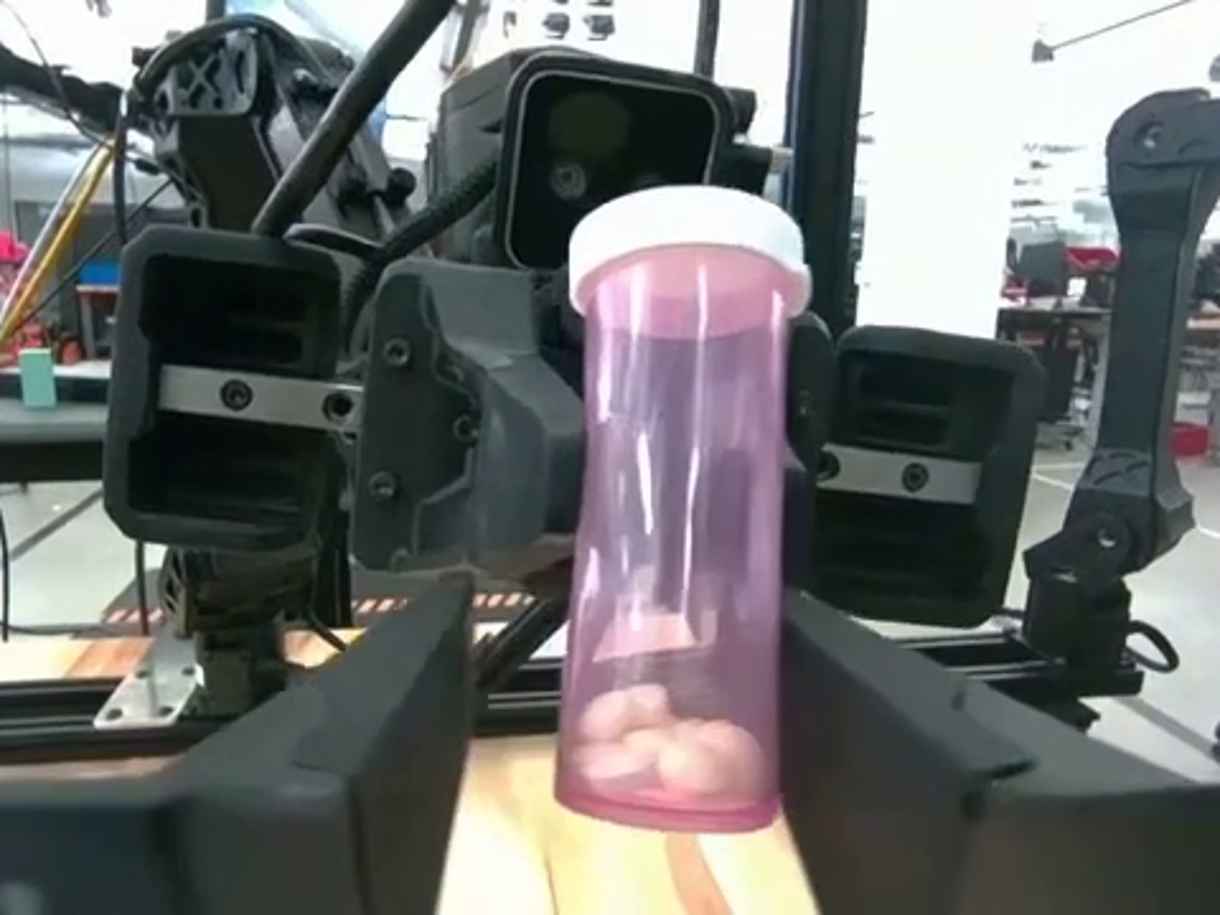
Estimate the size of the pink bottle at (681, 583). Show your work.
Physical size ≈ 6.7 cm
Opposite edges: (675, 830), (691, 187)
Size in pixels = √((691 - 675)² + (830 - 187)²) = 643 px
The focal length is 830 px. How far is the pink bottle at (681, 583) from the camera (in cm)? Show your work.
Distance from the camera = focal length × physical size / size in pixels = 830 × 6.7 / 643 = 8.6 cm
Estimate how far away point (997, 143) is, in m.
3.631
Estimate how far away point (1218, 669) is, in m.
2.327
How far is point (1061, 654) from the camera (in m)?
0.597
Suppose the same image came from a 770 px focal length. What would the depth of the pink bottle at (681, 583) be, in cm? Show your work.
Distance from the camera = focal length × physical size / size in pixels = 770 × 6.7 / 643 = 8.0 cm
